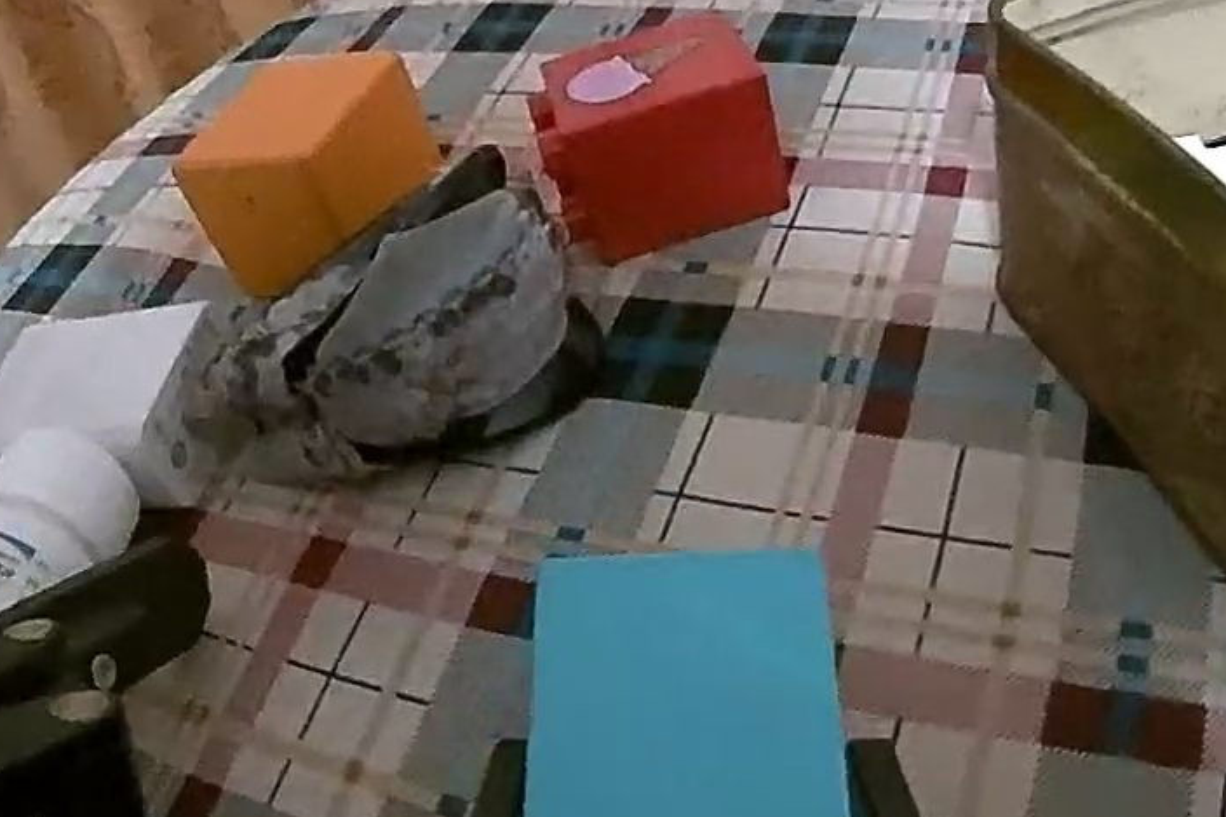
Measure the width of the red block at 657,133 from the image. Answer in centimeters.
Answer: Roughly 4.3 cm
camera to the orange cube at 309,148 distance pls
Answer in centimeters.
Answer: Roughly 18.6 cm
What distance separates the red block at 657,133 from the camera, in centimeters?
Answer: Roughly 18.4 cm
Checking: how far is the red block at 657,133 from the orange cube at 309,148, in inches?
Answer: Roughly 2.6 in
